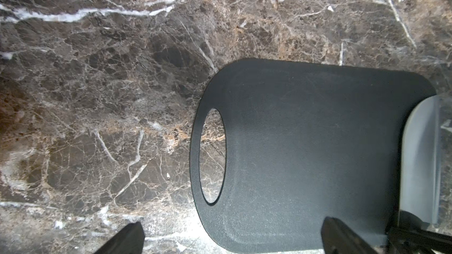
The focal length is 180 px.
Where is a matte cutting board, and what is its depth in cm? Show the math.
Location: (314, 121)
Endpoints: (301, 249), (317, 64)
Size in the image = √((317 - 301)² + (249 - 64)²) = 186 px
Actual size ≈ 21.2 cm
Distance from the camera = focal length × actual size / size in the image = 180 × 21.2 / 186 = 20.5 cm
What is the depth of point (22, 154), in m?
0.18
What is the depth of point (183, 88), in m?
0.20
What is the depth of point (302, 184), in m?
0.22
